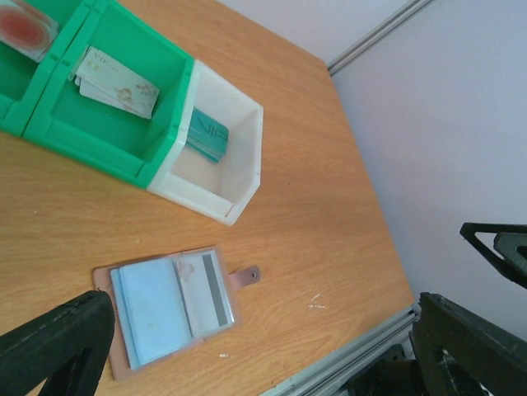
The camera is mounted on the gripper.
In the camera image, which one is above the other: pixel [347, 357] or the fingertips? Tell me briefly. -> The fingertips appear above pixel [347, 357] in the camera image.
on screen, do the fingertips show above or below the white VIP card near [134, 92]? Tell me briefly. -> The fingertips appear below the white VIP card near [134, 92] in the photo.
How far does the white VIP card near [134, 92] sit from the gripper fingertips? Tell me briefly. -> Looks like 15.3 inches.
